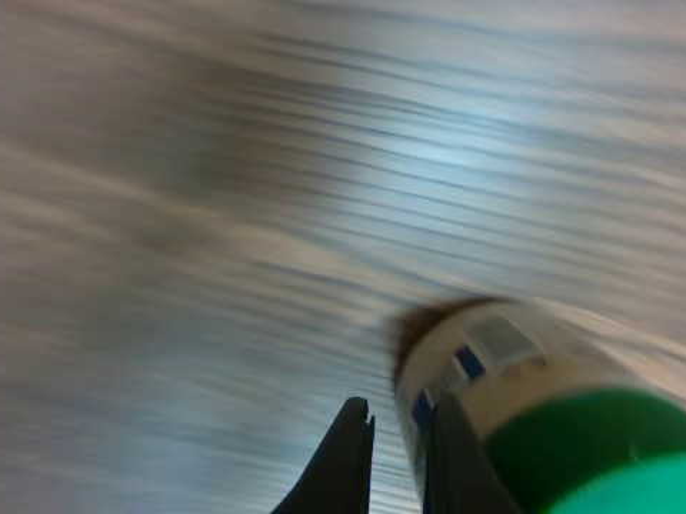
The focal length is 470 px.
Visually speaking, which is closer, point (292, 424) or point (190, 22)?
point (190, 22)

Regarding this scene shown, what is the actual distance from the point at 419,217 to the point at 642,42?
0.088 meters

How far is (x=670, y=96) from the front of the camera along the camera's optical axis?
14.1 centimetres

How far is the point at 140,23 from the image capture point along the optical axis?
132 mm

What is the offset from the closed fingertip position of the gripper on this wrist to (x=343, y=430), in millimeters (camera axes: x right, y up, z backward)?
(-5, 4, 16)

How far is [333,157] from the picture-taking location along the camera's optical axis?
0.463ft

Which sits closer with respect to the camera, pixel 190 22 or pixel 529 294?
pixel 190 22

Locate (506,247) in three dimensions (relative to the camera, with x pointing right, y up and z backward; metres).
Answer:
(0.054, 0.003, -0.149)

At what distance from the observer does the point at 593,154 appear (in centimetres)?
14.4

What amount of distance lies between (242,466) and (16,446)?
7.3 centimetres

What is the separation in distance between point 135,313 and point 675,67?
18.7cm

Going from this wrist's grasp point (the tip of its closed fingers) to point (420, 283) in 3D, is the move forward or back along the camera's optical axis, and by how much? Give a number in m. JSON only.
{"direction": "forward", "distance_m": 0.056}

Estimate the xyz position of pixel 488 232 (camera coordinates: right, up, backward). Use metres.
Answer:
(0.047, 0.008, -0.148)

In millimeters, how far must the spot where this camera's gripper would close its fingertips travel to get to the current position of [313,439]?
74

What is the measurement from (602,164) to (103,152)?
6.04 inches

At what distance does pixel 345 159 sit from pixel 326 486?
99 millimetres

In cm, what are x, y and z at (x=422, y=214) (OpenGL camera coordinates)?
(2.5, 1.3, -14.6)

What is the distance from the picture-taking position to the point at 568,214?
0.484 feet

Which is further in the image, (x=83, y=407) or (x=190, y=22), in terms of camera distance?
(x=83, y=407)

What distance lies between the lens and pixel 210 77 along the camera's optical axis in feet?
0.444

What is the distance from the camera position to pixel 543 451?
85 mm

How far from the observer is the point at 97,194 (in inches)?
5.56

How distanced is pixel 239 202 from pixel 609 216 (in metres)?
0.120

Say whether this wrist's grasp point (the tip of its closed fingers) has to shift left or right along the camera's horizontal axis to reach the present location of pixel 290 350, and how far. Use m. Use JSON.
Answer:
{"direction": "left", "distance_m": 0.022}

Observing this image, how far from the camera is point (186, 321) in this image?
0.150 metres
